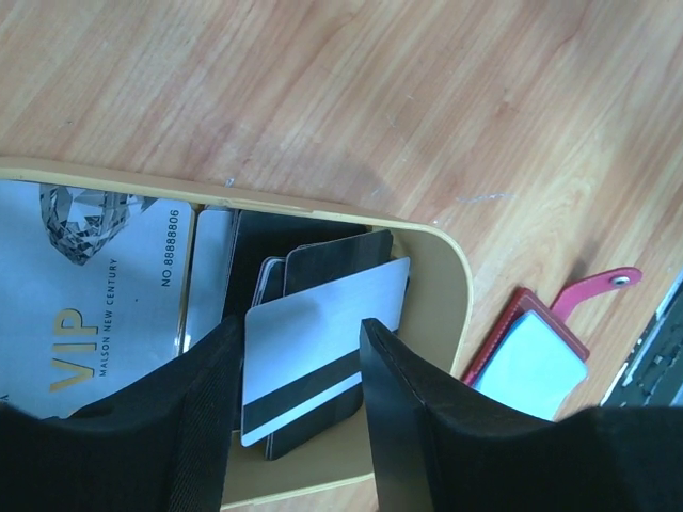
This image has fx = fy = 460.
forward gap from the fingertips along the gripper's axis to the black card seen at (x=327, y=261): 2 cm.
